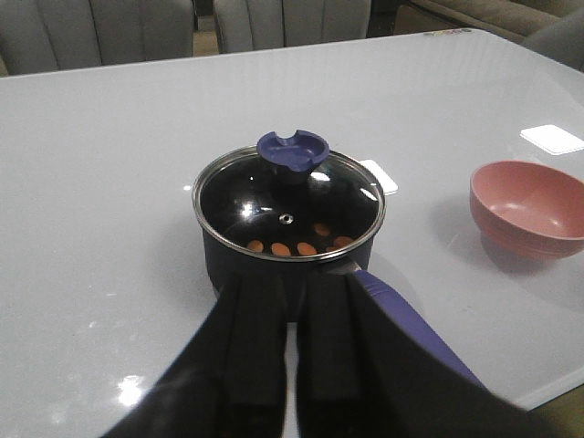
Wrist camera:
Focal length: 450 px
(1) Which one's nearer, the point at <226, 118> or the point at <474, 417>?
Solution: Between the point at <226, 118> and the point at <474, 417>, the one more in the foreground is the point at <474, 417>.
(2) In terms of distance from the camera, does the point at <62, 407> exceed the point at <15, 101>? True or false?
Solution: false
(3) Ranking the point at <524, 43> and the point at <22, 80> by distance from the camera, which comes out farther?
Solution: Of the point at <524, 43> and the point at <22, 80>, the one sitting further away is the point at <524, 43>.
(4) Checking: how far is the point at <354, 130> from my camera right now? Measure in inches. No need to be exact.
Solution: From the viewpoint of this photo, the point at <354, 130> is 27 in away.
